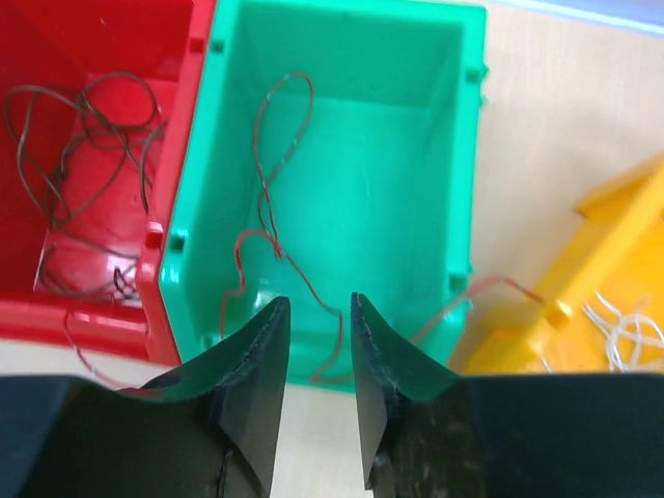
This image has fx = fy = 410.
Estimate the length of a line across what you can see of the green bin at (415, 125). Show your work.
Physical size ≈ 11.6 cm
Edge pixels: (183, 180), (472, 203)
Size in pixels = √((472 − 183)² + (203 − 180)²) = 290 px
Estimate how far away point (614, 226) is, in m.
0.165
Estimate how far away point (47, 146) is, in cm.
23.4
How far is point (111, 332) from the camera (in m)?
0.195
